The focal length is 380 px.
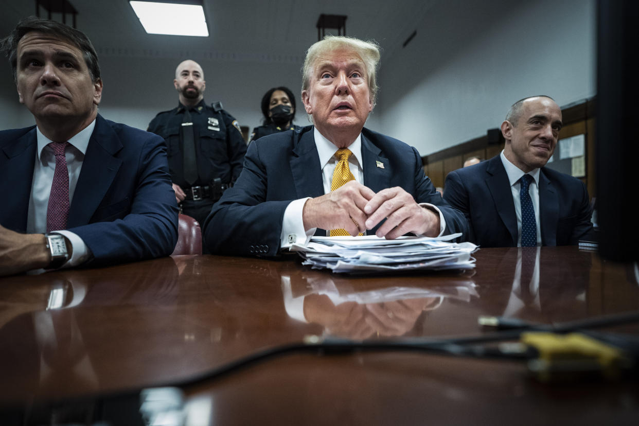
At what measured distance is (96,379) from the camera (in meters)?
0.27

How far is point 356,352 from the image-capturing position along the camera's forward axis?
0.31 metres

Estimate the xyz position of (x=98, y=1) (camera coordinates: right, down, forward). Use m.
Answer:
(-3.19, -3.05, 5.45)

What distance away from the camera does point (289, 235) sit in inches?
39.0

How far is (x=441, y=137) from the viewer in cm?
594

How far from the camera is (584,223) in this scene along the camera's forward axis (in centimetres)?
198

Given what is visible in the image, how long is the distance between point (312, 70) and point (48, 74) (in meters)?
0.92

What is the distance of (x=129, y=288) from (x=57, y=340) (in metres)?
0.26

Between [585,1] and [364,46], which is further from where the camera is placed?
[585,1]

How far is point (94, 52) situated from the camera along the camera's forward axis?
1.45 meters

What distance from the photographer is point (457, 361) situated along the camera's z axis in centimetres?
28

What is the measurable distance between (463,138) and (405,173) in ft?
14.0

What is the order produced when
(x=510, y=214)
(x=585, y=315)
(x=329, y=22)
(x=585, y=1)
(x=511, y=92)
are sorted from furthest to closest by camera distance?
(x=329, y=22) → (x=511, y=92) → (x=585, y=1) → (x=510, y=214) → (x=585, y=315)

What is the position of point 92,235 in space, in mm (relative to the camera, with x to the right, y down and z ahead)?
(-532, 54, 885)

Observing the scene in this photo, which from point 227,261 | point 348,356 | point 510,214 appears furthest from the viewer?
point 510,214

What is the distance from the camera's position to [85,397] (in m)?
0.24

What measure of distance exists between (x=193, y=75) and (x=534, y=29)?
11.2 ft

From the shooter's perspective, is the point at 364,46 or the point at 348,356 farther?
the point at 364,46

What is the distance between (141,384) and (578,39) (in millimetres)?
4233

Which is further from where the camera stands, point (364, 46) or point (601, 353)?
point (364, 46)

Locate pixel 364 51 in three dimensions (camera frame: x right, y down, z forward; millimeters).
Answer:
(178, -648, 1514)

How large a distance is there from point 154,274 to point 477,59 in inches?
203

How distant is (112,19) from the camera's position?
19.8 feet
